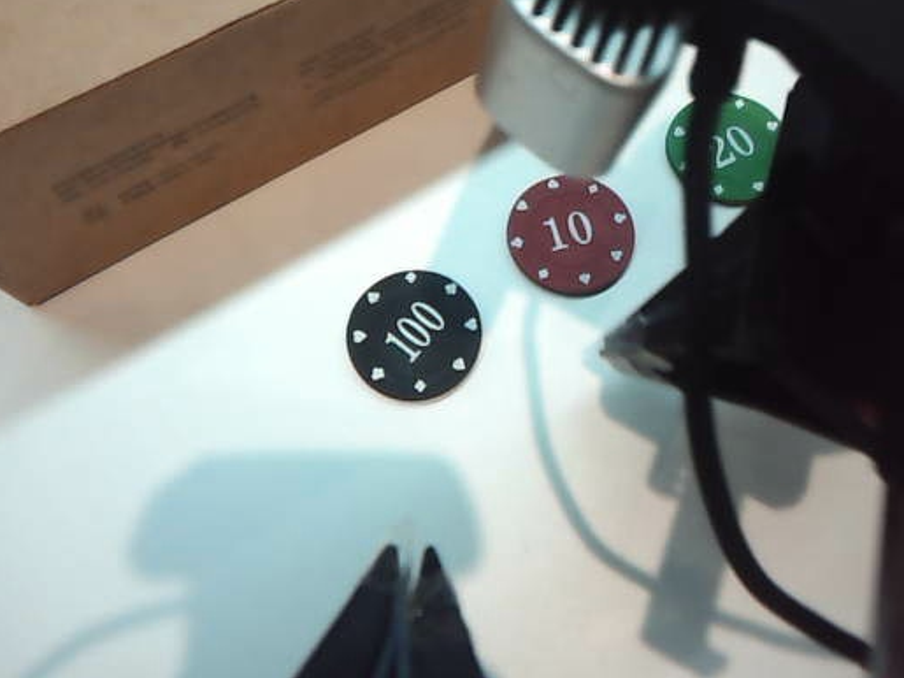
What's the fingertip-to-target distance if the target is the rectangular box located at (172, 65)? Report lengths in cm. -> It measures 13.8 cm.
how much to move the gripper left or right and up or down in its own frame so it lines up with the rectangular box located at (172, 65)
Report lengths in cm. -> Move the gripper 6.4 cm to the left and 2.9 cm up.
